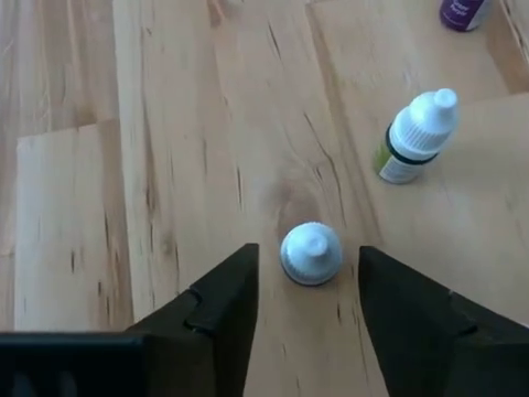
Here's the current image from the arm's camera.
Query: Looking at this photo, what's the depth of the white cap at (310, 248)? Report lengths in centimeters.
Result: It's roughly 8.8 cm from the lens.
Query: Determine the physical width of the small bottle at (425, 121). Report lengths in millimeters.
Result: Around 18 mm across.
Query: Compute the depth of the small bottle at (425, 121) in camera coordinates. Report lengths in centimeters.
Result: About 10.2 cm.
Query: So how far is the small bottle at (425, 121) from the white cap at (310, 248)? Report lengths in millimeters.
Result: It's about 51 mm.
